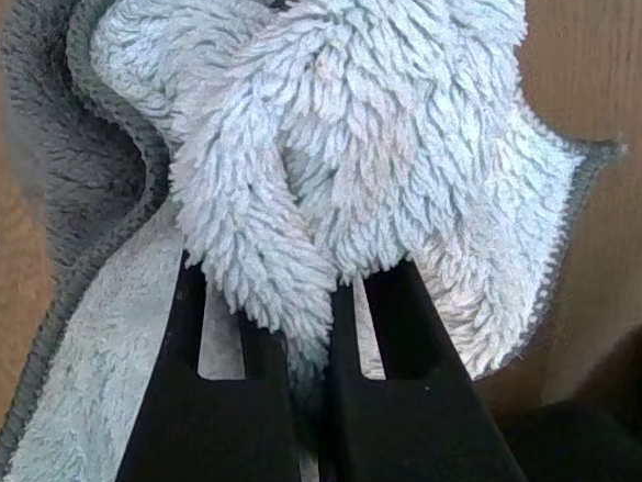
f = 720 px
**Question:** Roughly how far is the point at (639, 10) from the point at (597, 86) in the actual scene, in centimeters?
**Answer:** About 5.1 centimeters.

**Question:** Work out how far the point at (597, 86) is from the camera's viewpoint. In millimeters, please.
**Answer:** About 490 millimeters.

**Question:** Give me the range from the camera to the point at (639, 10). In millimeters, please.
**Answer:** About 469 millimeters.

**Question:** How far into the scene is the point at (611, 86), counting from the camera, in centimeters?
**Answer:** About 49.1 centimeters.

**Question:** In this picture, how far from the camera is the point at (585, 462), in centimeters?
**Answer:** About 46.0 centimeters.

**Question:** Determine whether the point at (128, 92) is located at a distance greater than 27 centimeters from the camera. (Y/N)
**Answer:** N.

